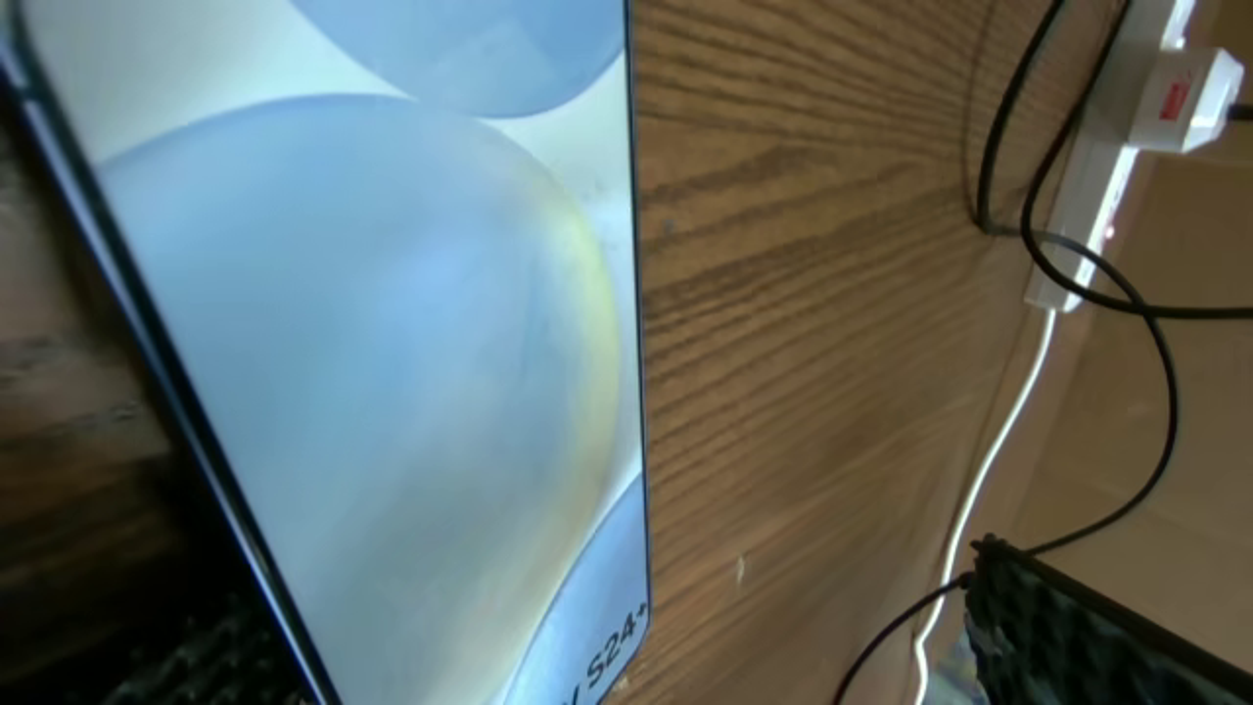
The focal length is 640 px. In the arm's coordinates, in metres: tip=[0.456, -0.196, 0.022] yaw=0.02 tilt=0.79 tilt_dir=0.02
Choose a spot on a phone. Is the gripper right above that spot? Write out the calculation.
Phone: pixel (341, 165)
Where the gripper would land: (515, 497)
Offset right in the image ≈ -0.021 m
Offset up in the image ≈ 0.059 m
Image right, in the arm's axes = (cos(yaw), sin(yaw)) = (cos(0.02), sin(0.02)) = (1.000, 0.020)
Image up, in the arm's axes = (-sin(yaw), cos(yaw)) = (-0.020, 1.000)
Move = offset right × image right + offset up × image up = -0.021 × (1.000, 0.020) + 0.059 × (-0.020, 1.000) = (-0.022, 0.059) m
New position = tip + move = (0.456, -0.196) + (-0.022, 0.059) = (0.434, -0.137) m
Length of the move = √((-0.022)² + 0.059²) = 0.063 m
Lined up (within 0.02 m)? 0.063 ≥ 0.02, so no
